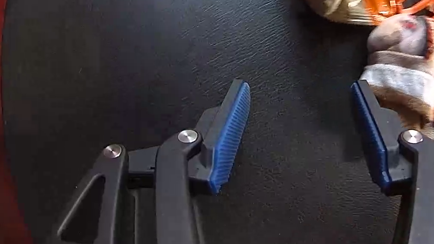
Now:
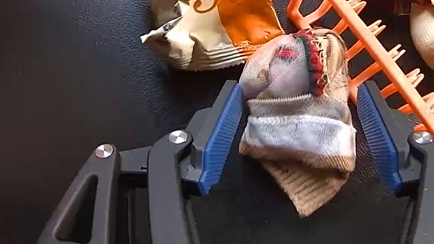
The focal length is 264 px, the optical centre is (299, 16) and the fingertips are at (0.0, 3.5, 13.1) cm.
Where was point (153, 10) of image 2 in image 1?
out of view
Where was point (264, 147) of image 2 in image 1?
[383, 88]
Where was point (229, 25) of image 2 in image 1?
out of view
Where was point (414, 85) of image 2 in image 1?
out of view
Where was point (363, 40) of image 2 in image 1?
out of view
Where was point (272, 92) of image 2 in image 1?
[400, 48]
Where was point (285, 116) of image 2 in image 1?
[404, 67]
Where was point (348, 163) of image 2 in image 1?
[431, 114]
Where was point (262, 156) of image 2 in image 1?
[378, 95]
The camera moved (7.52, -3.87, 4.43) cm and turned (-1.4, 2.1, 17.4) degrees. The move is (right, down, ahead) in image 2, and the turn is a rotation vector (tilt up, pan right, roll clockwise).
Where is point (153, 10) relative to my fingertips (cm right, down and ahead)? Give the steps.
Same point in image 1: out of view, so can't triangulate
Depth by eye ≈ 13.1 cm
Right of the camera ≈ -8.2 cm
Down from the camera ≈ -0.3 cm
Offset = (right, down, depth) - fingertips = (-8.2, -0.3, 13.1) - (0.0, 3.5, 13.1) = (-8.2, -3.8, 0.0) cm
Between the fingers? no
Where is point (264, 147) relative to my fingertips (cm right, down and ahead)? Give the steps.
Same point in image 1: (383, 88)
Lens distortion: too large to triangulate
Depth by eye ≈ 11.5 cm
Right of the camera ≈ -1.7 cm
Down from the camera ≈ 6.3 cm
Offset = (right, down, depth) - fingertips = (-1.7, 6.3, 11.5) - (0.0, 3.5, 13.1) = (-1.7, 2.8, -1.6) cm
Between the fingers? no
